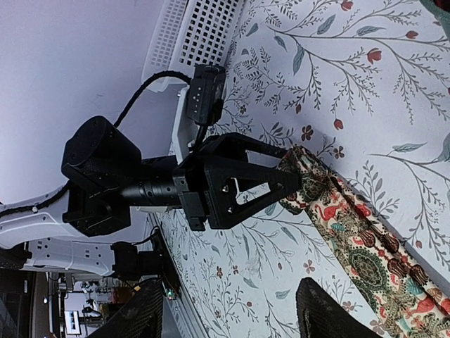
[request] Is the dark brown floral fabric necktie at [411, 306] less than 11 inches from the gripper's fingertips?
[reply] yep
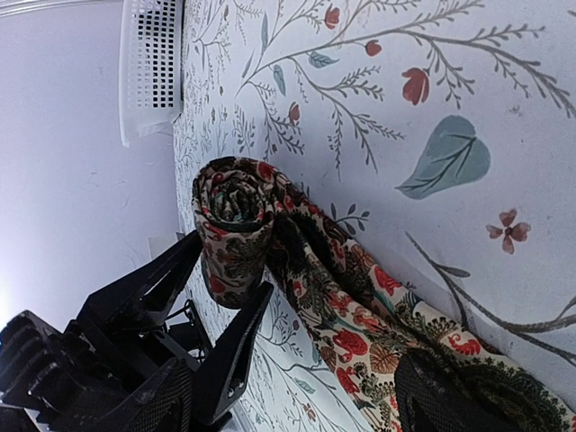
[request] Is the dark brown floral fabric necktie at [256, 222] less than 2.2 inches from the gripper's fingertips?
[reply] nope
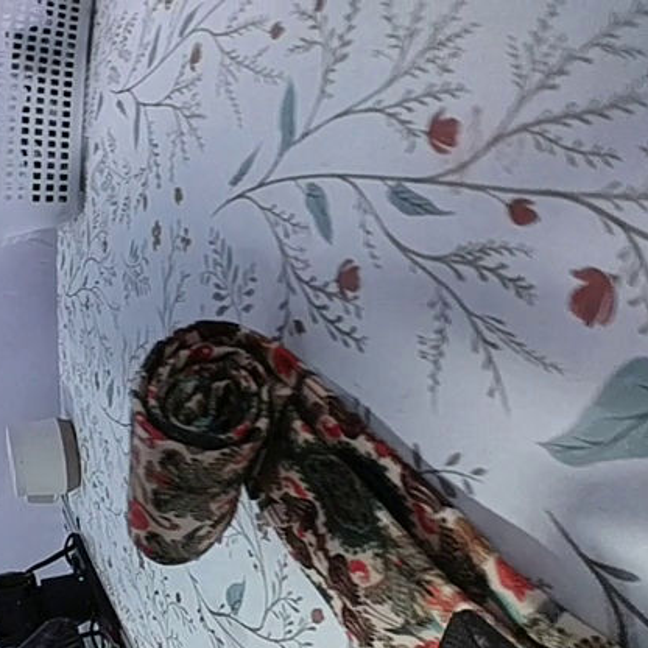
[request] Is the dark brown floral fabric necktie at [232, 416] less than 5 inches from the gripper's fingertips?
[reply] yep
